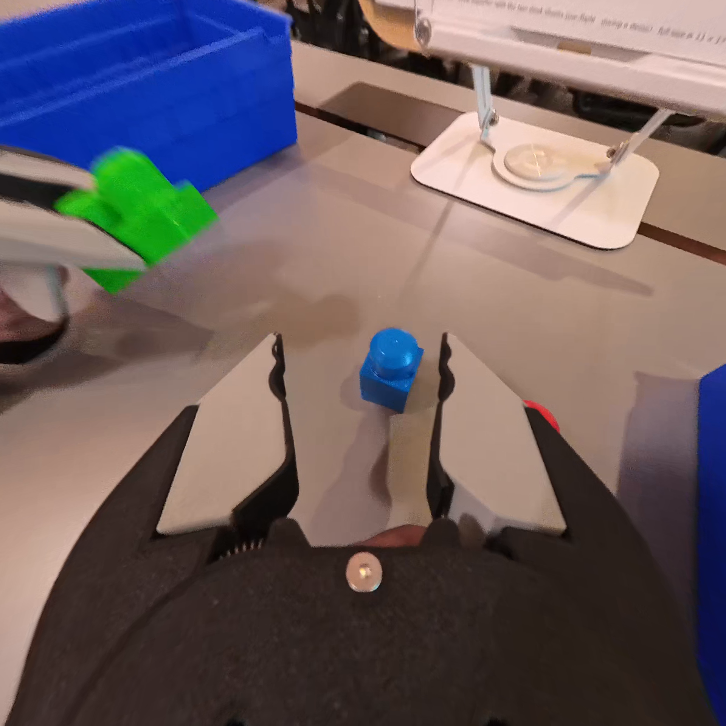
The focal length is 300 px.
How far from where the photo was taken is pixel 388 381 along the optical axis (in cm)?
17.8

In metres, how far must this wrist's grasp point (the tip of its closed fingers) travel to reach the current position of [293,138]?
0.337

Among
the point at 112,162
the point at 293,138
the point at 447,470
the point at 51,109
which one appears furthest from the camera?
the point at 293,138

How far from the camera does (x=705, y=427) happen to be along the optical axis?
0.192 metres

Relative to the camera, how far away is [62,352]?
235 millimetres

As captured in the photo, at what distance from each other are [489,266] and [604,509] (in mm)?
243

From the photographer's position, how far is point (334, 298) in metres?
0.255

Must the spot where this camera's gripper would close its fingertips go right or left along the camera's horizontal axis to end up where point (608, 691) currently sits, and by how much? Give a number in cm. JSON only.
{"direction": "right", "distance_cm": 3.2}

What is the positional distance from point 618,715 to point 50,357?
13.32 inches

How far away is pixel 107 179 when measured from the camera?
0.411ft

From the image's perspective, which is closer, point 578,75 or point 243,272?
point 578,75

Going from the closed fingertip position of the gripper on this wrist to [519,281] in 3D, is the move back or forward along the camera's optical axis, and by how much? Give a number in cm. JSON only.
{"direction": "forward", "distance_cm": 10.7}

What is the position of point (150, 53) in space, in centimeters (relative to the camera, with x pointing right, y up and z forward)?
(-25.6, 37.3, 36.7)

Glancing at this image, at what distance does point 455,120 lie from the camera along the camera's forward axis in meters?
0.376

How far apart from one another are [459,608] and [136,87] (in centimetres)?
36.2

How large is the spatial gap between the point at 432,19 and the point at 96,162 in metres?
0.272

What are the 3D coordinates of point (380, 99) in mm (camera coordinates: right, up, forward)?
(24, 359, 414)

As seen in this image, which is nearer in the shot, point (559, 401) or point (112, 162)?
point (112, 162)

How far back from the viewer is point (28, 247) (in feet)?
0.414

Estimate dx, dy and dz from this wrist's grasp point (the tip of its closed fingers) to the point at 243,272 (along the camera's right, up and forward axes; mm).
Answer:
(-106, 66, 119)

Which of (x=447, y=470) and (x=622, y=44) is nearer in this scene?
(x=447, y=470)

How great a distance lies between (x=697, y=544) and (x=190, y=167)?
18.87 inches

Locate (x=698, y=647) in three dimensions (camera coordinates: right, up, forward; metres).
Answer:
(0.162, -0.138, 0.147)

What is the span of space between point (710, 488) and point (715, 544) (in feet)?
0.102

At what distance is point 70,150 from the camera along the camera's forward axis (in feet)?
0.753

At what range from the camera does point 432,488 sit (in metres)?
0.081

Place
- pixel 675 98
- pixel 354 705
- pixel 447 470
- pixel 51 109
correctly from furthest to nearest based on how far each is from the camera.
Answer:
1. pixel 51 109
2. pixel 675 98
3. pixel 447 470
4. pixel 354 705
